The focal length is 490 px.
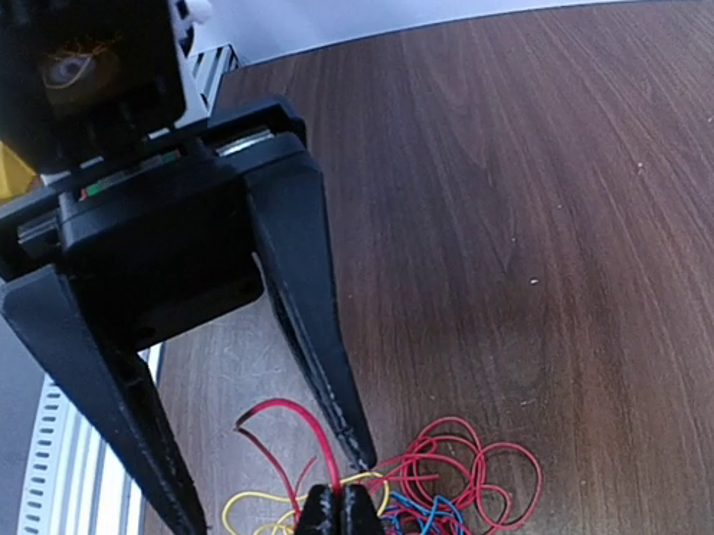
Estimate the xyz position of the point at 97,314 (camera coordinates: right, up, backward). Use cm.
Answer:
(-6.7, -1.3, -11.4)

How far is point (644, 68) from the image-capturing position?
1.387 ft

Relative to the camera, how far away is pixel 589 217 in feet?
1.139

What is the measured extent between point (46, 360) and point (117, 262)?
1.38 inches

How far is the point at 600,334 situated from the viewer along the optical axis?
29.9 cm

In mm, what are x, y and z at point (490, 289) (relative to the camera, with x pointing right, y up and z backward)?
(94, -16, -336)

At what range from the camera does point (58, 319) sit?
0.099 meters

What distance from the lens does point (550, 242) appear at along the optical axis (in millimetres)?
344

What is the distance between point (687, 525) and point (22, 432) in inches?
20.11

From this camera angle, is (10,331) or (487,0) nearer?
(10,331)

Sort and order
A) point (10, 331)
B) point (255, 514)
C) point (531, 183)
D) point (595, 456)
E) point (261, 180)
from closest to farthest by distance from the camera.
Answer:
point (261, 180) < point (595, 456) < point (255, 514) < point (531, 183) < point (10, 331)

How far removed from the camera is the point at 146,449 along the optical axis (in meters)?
0.098

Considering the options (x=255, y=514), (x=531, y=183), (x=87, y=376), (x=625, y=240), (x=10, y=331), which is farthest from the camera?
(x=10, y=331)

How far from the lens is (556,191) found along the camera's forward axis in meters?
0.367

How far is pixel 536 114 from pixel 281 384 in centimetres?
32.3

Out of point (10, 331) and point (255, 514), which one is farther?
point (10, 331)

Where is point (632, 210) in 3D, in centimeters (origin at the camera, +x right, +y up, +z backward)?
(21.7, 4.2, -34.1)

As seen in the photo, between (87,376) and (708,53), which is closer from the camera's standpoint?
(87,376)

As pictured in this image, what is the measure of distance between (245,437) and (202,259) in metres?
0.214

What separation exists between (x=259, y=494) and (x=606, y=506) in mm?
217

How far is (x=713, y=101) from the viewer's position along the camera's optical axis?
1.247 ft

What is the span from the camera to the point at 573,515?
24.4 cm

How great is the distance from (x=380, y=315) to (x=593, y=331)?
5.88 inches
